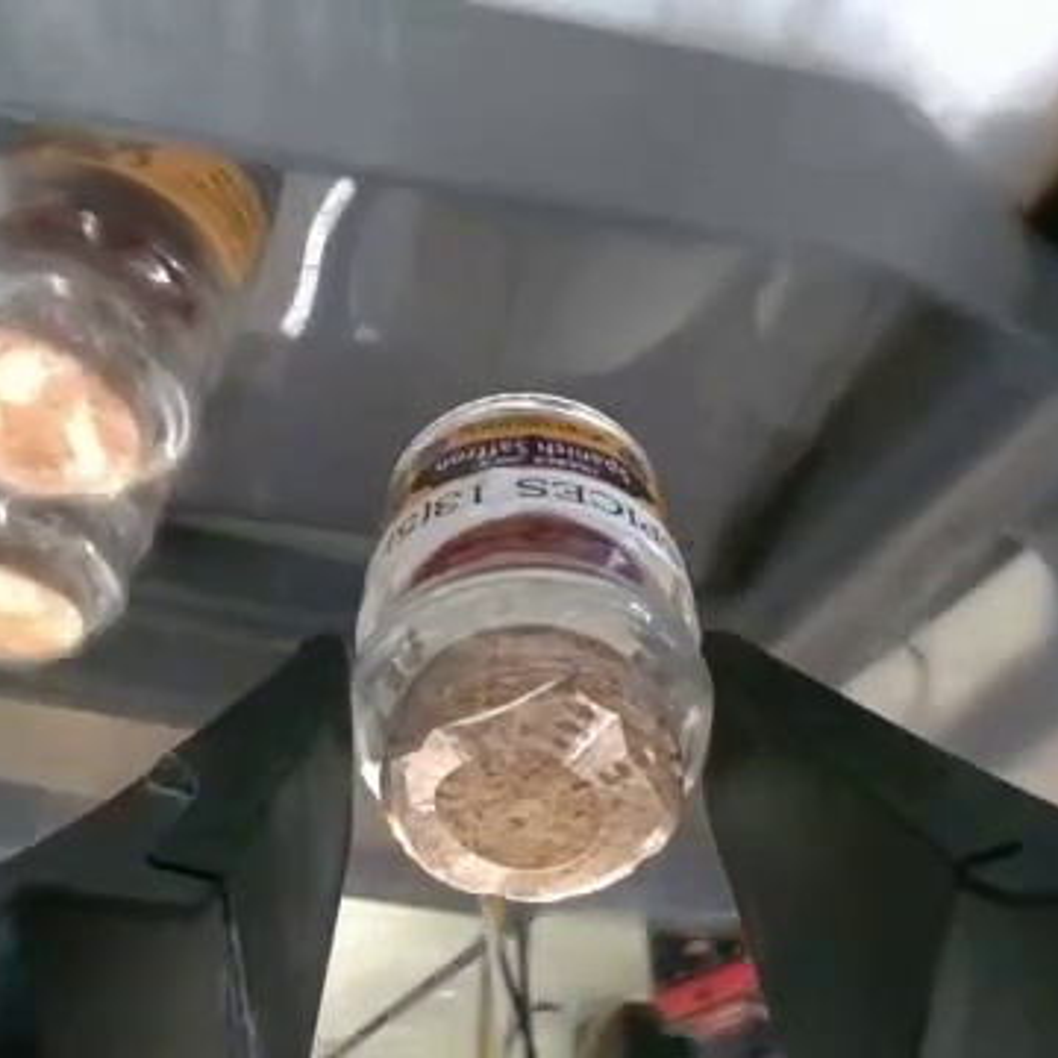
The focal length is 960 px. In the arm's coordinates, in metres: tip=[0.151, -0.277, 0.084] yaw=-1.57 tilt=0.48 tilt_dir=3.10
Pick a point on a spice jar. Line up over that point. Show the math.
Spice jar: at (533, 692)
Where the gripper would land: (545, 689)
Error right in the image: about -0.003 m
Error up in the image: about 0.020 m
Image right, in the arm's axes = (cos(yaw), sin(yaw)) = (cos(-1.57), sin(-1.57)) = (0.001, -1.000)
Image up, in the arm's axes = (-sin(yaw), cos(yaw)) = (1.000, 0.001)
Move = error right * image right + error up * image up = -0.003 * (0.001, -1.000) + 0.020 * (1.000, 0.001) = (0.020, 0.003) m
Target = tip + move = (0.151, -0.277) + (0.020, 0.003) = (0.171, -0.274) m
Length of the move = sqrt(0.020^2 + 0.003^2) = 0.02022 m
Already lined up (within 0.02 m)? 0.02022 >= 0.02, so no
